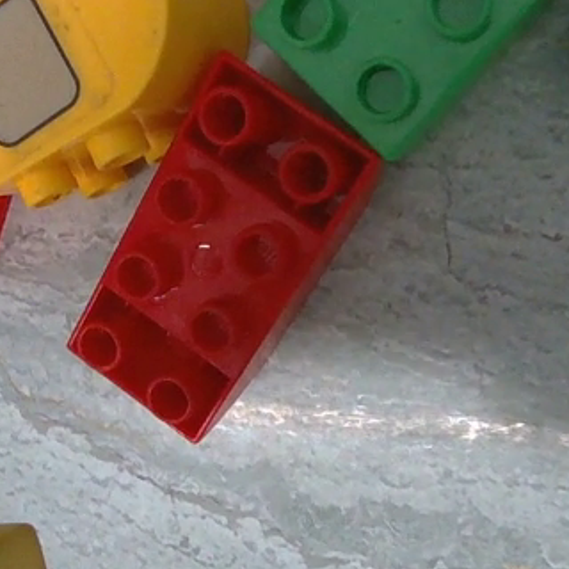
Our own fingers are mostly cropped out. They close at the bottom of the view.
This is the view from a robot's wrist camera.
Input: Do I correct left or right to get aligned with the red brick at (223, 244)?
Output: Hmm, left.
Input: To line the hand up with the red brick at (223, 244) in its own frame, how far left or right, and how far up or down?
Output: The gripper should go 0.9 inches to the left and 1.1 inches up.
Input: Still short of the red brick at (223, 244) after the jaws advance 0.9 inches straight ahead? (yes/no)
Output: Yes
